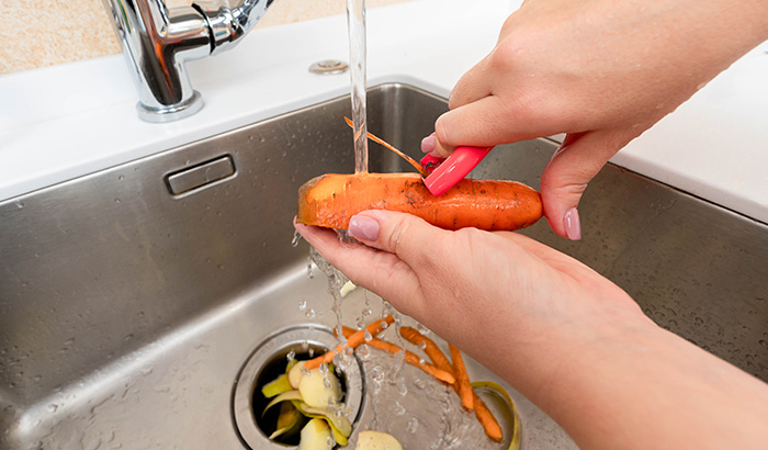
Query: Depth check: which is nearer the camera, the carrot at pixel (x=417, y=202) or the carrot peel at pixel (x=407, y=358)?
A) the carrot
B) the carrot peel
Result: A
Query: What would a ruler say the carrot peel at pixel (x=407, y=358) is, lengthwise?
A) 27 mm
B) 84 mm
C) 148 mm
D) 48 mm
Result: B
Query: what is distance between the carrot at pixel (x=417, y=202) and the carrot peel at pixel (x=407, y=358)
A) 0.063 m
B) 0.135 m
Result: B
